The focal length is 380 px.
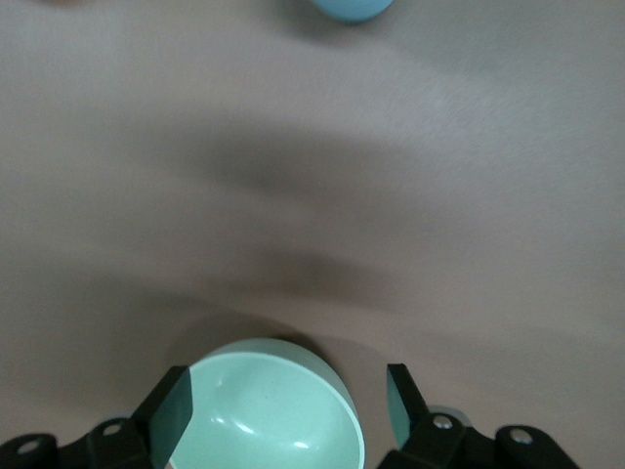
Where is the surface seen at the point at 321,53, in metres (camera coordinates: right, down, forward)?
(0.004, -0.108, 0.223)

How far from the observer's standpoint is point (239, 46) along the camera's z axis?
8.99 inches

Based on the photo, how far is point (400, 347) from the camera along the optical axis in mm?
266

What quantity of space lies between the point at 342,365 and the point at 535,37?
239 mm

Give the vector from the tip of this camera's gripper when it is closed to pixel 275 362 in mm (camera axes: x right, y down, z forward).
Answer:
(-18, 34, 114)

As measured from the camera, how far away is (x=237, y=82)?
0.768 feet

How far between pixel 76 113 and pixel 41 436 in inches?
8.66

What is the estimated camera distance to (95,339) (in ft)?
0.984

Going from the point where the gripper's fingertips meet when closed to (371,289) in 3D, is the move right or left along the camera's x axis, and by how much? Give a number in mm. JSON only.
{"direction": "right", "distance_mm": 49}

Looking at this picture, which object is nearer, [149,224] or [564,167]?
[564,167]

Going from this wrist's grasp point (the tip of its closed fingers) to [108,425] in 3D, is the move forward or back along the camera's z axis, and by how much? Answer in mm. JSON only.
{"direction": "back", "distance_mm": 57}

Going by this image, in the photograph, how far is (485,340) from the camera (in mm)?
257

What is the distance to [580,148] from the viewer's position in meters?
0.218

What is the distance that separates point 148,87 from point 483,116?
0.209m

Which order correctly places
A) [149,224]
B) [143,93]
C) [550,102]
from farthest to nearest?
[149,224]
[143,93]
[550,102]

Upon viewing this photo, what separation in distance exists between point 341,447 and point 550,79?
0.268 m

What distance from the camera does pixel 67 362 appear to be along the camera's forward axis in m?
0.310

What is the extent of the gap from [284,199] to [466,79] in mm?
130

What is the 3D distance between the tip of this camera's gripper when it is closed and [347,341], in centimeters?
11.3

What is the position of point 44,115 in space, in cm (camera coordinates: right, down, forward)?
(-18.5, -8.2, 25.6)

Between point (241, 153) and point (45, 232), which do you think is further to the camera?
point (45, 232)

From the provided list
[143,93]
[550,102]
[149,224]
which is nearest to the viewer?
[550,102]

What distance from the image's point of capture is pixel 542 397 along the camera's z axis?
0.262m

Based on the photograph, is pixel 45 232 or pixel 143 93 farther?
pixel 45 232

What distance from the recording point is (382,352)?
0.269 meters

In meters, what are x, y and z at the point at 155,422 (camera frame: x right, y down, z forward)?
(-0.050, 0.059, 0.118)

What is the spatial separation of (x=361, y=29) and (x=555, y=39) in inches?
4.18
